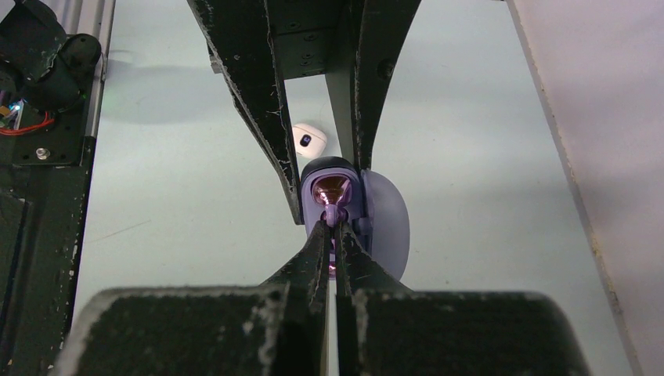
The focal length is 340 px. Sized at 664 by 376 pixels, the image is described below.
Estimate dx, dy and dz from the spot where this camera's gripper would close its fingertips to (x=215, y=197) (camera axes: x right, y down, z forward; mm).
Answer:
(-156, -7, 292)

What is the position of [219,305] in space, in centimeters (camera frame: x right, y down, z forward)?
(-1.2, 1.2, 3.4)

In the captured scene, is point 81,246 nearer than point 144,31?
Yes

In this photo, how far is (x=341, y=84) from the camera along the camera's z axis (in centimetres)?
14.2

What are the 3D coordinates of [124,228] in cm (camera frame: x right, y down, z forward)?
(-25.8, 4.8, 40.9)

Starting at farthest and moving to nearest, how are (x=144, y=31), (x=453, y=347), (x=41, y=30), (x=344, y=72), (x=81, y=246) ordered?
(x=144, y=31)
(x=81, y=246)
(x=41, y=30)
(x=344, y=72)
(x=453, y=347)

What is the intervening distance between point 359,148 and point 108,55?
0.508 meters

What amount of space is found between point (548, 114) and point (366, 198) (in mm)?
594

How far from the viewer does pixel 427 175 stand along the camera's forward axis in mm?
506

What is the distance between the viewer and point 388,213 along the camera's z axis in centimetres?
14.6

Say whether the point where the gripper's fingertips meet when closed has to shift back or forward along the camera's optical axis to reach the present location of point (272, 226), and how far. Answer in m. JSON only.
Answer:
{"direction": "forward", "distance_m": 0.292}

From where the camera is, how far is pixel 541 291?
18.84 inches

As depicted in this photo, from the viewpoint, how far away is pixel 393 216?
0.146 m

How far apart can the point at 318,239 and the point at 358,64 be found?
0.213 ft

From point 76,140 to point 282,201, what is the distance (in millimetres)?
272

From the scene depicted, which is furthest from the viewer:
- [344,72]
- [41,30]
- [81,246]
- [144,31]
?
[144,31]

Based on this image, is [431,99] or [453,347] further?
[431,99]

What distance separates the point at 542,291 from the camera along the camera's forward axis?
1.568ft

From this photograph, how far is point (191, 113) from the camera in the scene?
18.64 inches

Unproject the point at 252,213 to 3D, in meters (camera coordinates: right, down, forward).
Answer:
(-0.108, 0.031, 0.442)

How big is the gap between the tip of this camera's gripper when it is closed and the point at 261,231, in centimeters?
30.5

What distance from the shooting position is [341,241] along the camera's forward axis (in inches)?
4.52

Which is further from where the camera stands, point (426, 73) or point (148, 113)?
point (426, 73)

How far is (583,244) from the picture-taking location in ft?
1.693

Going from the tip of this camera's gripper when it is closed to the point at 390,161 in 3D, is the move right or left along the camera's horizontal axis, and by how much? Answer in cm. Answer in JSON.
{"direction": "right", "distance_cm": 8.3}

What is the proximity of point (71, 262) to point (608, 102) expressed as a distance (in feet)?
2.503

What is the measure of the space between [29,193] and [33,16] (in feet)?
0.657
